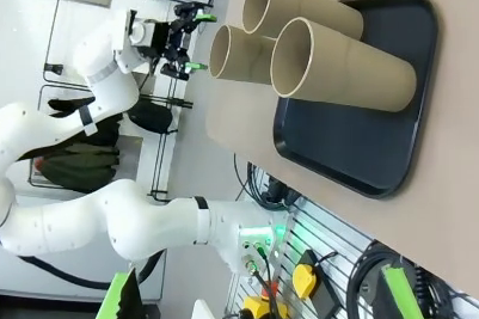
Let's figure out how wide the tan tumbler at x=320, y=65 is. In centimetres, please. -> roughly 7.2 cm
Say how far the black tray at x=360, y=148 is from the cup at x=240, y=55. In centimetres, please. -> roughly 22.0 cm
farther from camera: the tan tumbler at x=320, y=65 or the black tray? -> the black tray
